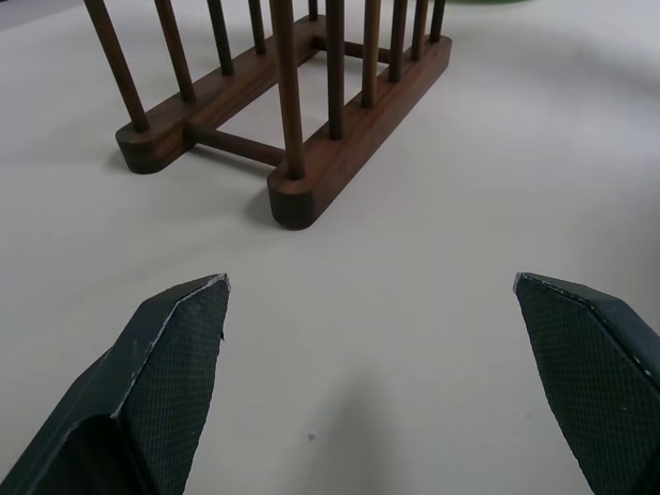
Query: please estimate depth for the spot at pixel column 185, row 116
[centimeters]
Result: Approximately 24.6 centimeters.
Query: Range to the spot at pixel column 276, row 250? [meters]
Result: Approximately 0.187 meters.
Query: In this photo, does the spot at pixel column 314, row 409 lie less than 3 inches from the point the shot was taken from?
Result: No.
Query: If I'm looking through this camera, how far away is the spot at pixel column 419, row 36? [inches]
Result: Approximately 10.8 inches.
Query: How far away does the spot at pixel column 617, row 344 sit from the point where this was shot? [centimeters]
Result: Approximately 6.6 centimeters.
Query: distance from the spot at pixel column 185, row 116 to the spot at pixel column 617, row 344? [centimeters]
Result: Approximately 24.0 centimeters.
